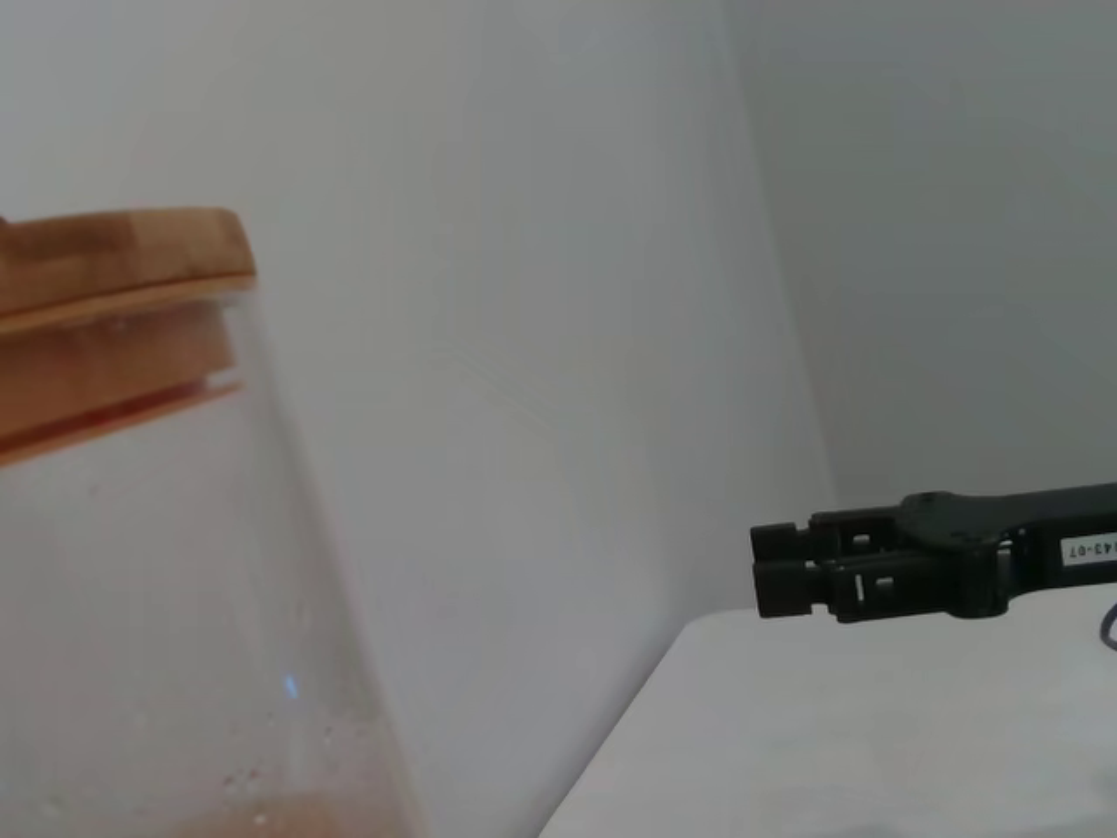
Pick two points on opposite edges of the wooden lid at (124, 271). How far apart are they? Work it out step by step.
True size ≈ 1.5 cm
Opposite edges: (119, 211), (128, 309)
Size in the image = sqrt((128 - 119)^2 + (309 - 211)^2) = 98 px
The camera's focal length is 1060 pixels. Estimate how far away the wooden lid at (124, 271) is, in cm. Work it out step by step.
Distance from the camera = focal length * true size / size in the image = 1060 * 1.5 / 98 = 16.2 cm
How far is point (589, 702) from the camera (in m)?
0.655
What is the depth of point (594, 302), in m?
0.718
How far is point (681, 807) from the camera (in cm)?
56.9
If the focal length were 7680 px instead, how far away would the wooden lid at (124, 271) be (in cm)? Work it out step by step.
Distance from the camera = focal length * true size / size in the image = 7680 * 1.5 / 98 = 117.6 cm
